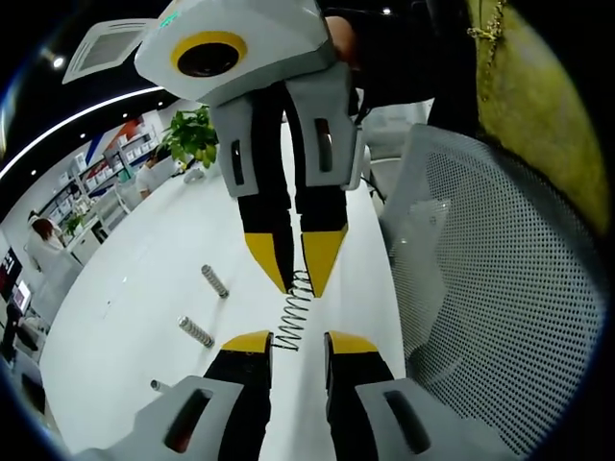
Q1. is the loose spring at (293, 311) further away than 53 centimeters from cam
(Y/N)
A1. N

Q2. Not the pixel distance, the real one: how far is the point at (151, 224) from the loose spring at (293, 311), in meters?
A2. roughly 0.654 meters

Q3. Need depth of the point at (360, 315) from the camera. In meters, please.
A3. 0.204 meters from the camera.

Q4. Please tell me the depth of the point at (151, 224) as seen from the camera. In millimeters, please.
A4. Roughly 581 millimeters from the viewpoint.

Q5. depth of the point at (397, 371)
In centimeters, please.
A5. 14.6 centimeters.

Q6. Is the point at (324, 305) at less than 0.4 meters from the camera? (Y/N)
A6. Y

